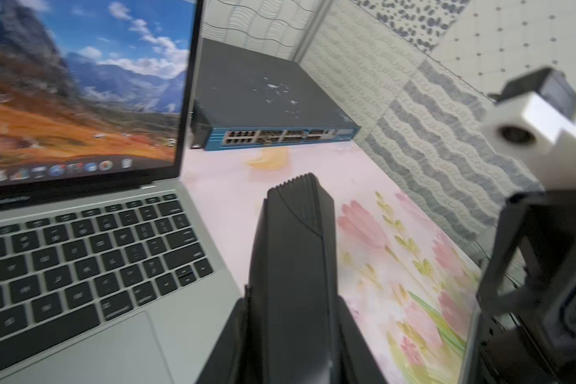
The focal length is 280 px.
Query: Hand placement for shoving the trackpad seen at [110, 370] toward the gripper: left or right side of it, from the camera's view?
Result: left
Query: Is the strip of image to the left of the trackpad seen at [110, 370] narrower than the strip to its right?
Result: yes
